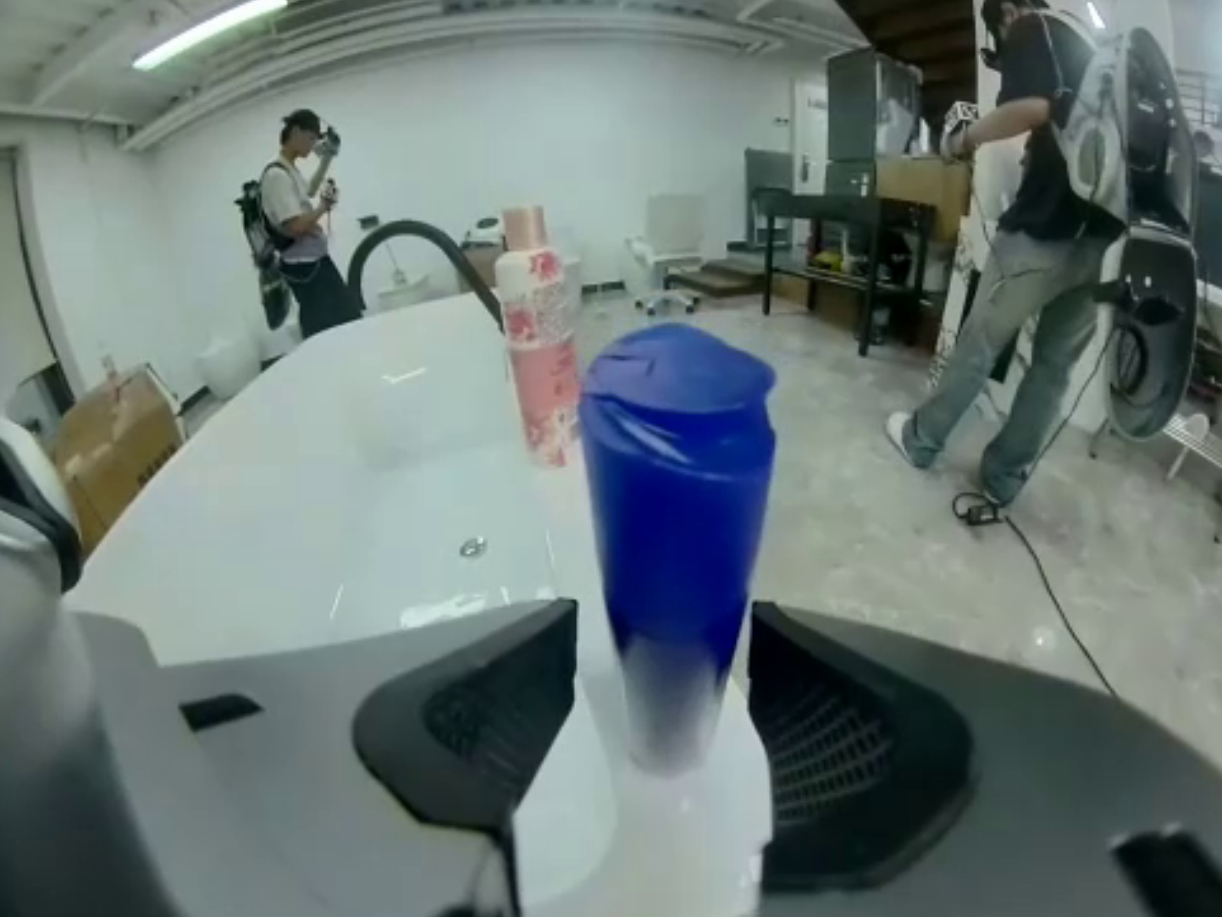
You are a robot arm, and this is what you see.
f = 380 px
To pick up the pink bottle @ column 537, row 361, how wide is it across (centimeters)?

5.3 centimeters, roughly.

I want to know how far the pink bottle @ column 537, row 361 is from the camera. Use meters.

The pink bottle @ column 537, row 361 sits about 0.293 meters away.

